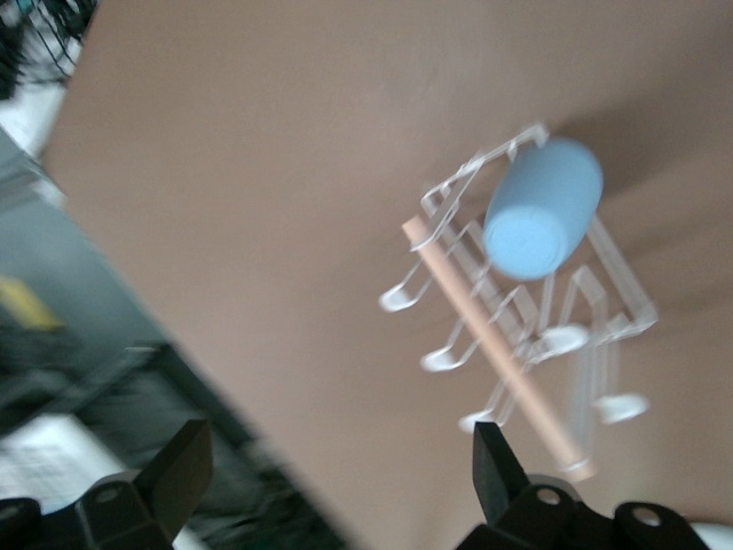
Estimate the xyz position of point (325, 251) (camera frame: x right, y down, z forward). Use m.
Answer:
(-0.057, -0.037, 0.576)

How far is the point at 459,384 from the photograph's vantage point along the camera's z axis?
597 millimetres

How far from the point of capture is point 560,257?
0.922ft

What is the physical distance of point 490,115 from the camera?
0.410 meters

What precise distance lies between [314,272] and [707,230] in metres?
0.430

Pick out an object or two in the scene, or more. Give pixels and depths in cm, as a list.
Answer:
- cup holder [625,293]: 44.1 cm

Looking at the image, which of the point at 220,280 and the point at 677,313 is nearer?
the point at 677,313

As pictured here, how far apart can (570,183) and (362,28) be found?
0.835 feet

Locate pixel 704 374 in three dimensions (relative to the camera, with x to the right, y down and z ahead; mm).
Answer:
(342, 96, 450)

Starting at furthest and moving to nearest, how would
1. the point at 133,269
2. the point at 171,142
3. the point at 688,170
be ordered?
1. the point at 133,269
2. the point at 171,142
3. the point at 688,170

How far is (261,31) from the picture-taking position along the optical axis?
0.461 metres

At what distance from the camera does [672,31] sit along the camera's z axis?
0.329 metres

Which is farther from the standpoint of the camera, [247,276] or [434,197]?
[247,276]

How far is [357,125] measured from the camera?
0.470 m

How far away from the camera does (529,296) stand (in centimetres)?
48.6

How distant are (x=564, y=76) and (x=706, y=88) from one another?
0.337ft

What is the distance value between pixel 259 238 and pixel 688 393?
54.3cm

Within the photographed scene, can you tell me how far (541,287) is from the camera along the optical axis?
47.7 cm
